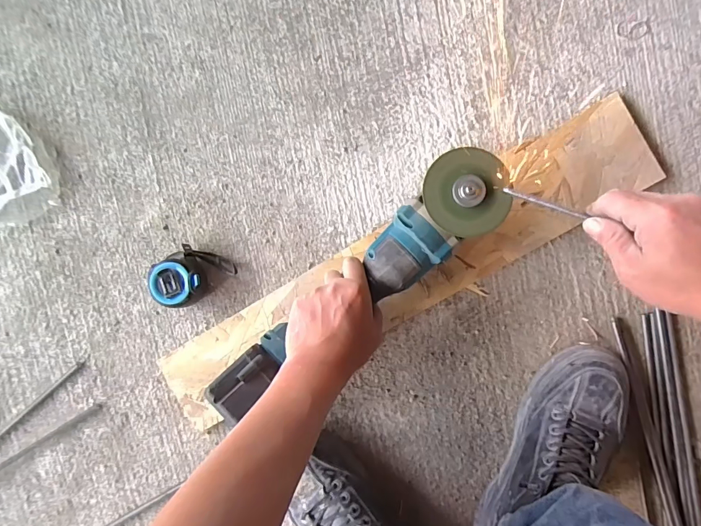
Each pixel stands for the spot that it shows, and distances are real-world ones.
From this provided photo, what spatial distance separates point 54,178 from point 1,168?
0.074 metres

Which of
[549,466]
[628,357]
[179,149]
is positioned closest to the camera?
[549,466]

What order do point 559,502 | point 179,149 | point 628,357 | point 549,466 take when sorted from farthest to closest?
point 179,149, point 628,357, point 549,466, point 559,502

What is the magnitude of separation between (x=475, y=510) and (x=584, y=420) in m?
0.176

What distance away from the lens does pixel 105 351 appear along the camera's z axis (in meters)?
0.523

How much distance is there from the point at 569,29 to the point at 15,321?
2.531 ft

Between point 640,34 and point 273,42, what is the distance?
0.415 m

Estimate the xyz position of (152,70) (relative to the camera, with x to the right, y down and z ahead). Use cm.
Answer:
(-24.7, -23.8, 51.0)

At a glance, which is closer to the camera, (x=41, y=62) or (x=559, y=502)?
(x=559, y=502)

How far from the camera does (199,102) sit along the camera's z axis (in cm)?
50.3

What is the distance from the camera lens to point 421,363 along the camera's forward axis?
0.482 meters

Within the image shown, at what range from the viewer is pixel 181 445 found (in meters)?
0.511

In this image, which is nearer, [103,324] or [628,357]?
[628,357]

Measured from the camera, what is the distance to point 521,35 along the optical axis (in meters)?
0.462

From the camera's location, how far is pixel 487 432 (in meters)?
0.475

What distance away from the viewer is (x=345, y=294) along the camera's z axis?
1.239 feet

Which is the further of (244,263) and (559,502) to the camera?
(244,263)

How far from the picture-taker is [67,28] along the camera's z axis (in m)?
0.517

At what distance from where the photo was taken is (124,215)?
0.513 meters

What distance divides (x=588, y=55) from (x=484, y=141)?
0.474 feet

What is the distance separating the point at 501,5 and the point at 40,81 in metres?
0.572

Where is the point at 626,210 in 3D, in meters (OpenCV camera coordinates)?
(0.203, -0.037, 0.295)

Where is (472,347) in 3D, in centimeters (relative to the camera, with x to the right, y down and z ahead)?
(14.7, 10.3, 47.6)
